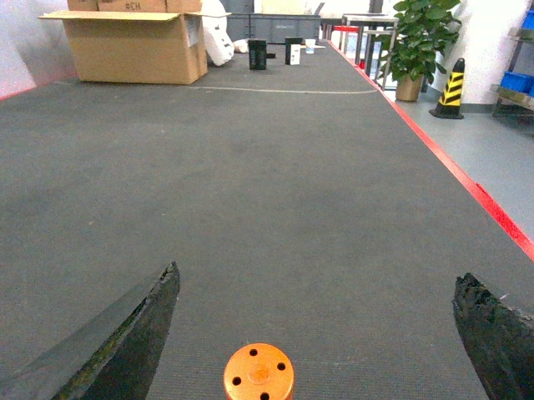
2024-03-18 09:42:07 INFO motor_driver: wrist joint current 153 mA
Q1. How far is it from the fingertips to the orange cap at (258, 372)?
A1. 15.3 centimeters

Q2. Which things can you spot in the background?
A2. Cardboard boxes, a potted plant, a striped post, blue containers

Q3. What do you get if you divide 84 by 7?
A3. 84 divided by 7 is 12.

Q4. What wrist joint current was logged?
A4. 153 mA

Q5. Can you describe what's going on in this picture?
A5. A wide dark grey surface stretches away from the camera, with a small round orange object near the bottom between two dark gripper fingers. Beyond it are cardboard boxes, a leafy potted plant and a black and yellow striped post. It looks like an indoor workspace.

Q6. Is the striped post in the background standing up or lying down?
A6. It is standing upright on the floor.

